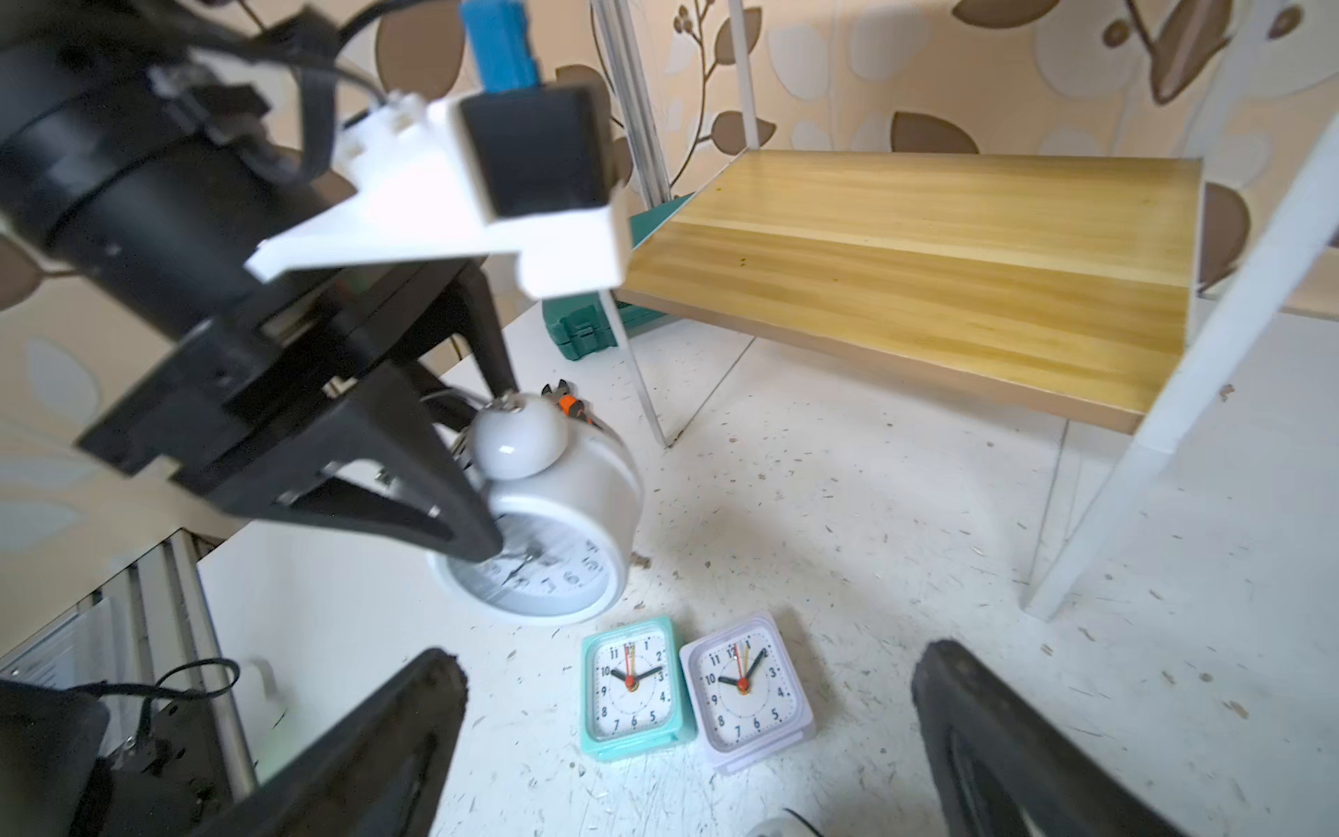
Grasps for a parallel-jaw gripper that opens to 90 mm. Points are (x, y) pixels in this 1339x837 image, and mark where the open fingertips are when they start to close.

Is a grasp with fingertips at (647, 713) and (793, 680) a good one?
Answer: No

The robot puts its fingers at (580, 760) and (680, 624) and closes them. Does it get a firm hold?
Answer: Yes

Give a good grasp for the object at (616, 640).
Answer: [[707, 794], [729, 617]]

